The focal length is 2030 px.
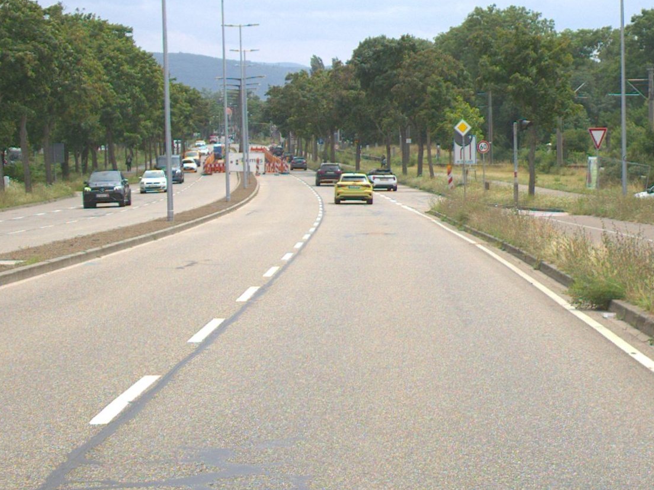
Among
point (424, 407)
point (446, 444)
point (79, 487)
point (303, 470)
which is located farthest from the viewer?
point (424, 407)

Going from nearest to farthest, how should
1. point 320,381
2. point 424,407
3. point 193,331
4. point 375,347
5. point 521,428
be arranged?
point 521,428, point 424,407, point 320,381, point 375,347, point 193,331

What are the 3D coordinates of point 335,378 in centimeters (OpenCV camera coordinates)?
(6, 95, 1458)

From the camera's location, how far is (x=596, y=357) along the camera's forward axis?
1620cm

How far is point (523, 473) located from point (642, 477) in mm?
589

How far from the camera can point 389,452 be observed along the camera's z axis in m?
10.8

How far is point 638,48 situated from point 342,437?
55644mm

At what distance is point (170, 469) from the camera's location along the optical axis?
1027 cm

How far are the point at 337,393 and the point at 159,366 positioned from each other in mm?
2195

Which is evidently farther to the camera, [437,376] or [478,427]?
[437,376]

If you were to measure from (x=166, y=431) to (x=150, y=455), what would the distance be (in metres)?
0.83

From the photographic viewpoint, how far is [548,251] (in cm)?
3363

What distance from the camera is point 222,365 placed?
1553cm

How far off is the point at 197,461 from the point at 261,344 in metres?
6.85

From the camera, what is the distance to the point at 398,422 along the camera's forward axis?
12.0 m

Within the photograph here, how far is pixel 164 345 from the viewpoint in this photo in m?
17.2

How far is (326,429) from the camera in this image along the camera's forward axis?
38.5 feet

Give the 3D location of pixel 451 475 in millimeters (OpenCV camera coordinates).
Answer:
(612, 1130, 10040)

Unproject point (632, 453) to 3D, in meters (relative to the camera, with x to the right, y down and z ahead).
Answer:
(1.61, 1.10, 10.72)

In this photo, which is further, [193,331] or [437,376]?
[193,331]

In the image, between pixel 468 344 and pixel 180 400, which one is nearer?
pixel 180 400

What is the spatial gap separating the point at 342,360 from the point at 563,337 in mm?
2935

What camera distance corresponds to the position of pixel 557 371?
49.2 ft
